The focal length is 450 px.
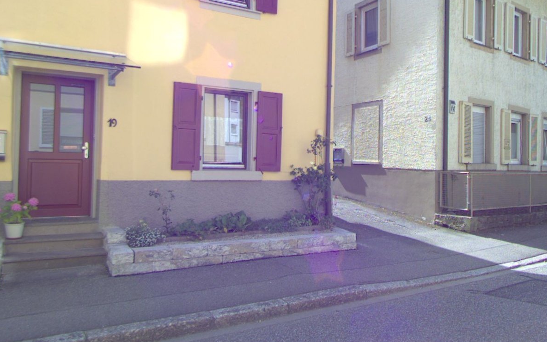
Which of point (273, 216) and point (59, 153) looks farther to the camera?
point (273, 216)

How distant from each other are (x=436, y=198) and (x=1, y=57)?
28.9 ft

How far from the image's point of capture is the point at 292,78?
8473mm

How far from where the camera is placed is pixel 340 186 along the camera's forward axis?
43.9 feet

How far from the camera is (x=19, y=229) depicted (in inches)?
252

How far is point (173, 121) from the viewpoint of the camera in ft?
24.2

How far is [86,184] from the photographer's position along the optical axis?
7287 millimetres

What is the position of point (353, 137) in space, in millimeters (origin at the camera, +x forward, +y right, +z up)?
(12864, 2288, 934)

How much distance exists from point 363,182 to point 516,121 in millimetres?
5025

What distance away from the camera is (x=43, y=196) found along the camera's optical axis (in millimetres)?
6957

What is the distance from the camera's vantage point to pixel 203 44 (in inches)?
299

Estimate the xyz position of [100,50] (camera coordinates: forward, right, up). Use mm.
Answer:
(6742, -2565, 1720)

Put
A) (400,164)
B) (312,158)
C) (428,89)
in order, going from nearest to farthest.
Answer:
(312,158) → (428,89) → (400,164)

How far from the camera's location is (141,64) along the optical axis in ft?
23.4

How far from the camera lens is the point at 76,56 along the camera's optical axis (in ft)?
22.0

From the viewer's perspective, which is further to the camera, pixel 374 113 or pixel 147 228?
pixel 374 113

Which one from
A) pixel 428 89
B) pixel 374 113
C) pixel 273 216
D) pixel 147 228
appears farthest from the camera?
pixel 374 113

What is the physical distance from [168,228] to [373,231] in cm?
412

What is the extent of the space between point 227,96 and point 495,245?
5.68 m

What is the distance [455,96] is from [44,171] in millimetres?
8977

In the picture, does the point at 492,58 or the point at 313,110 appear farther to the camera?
the point at 492,58

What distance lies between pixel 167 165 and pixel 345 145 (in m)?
6.96

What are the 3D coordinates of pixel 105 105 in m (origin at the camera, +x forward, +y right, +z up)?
(6.89, -2.54, 0.96)
